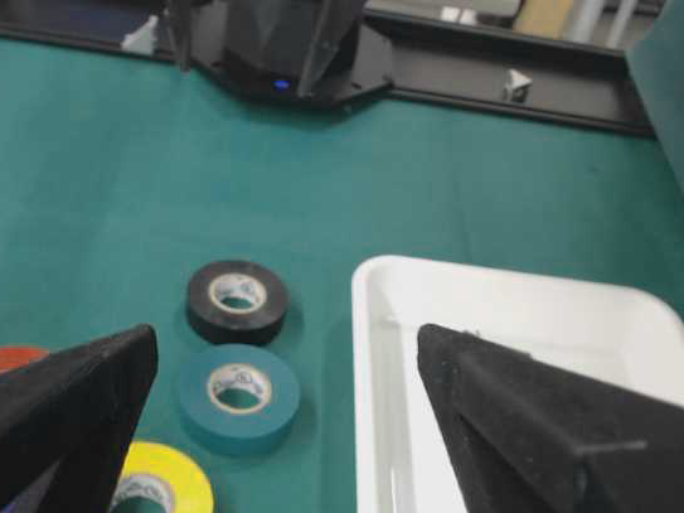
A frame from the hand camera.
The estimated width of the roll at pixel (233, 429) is 2.6 inches.
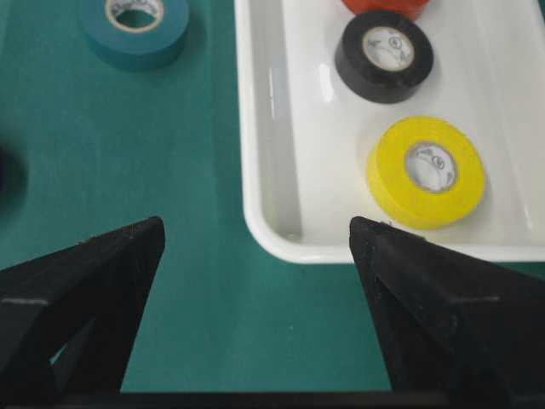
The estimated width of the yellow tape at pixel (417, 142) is 2.8 inches.
